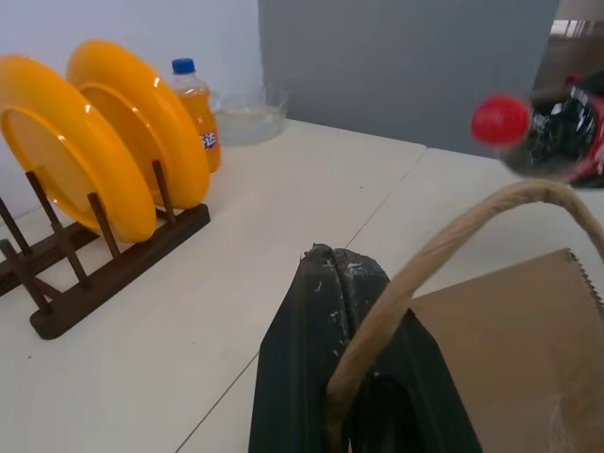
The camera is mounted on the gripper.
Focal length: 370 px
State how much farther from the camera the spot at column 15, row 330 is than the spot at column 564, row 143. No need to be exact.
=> 88 mm
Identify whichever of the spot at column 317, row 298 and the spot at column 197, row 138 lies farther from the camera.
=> The spot at column 197, row 138
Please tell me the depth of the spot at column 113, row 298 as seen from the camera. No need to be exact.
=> 369 mm
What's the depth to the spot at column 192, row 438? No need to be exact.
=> 254 mm
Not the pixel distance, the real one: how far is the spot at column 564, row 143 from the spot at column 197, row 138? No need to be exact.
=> 307 mm
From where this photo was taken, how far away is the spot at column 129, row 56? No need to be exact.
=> 336 mm
